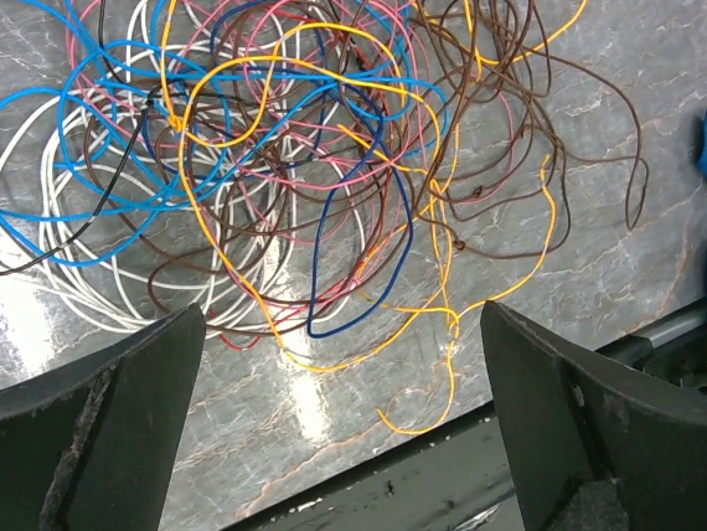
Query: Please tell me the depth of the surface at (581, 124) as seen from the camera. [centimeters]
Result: approx. 34.5 cm
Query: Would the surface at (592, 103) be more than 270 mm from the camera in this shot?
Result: yes
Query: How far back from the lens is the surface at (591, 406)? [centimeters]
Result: approx. 8.4 cm
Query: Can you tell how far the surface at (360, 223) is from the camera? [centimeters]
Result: approx. 27.3 cm
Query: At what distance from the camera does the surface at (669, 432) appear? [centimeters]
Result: approx. 6.4 cm
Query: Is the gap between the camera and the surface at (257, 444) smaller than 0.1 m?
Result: no
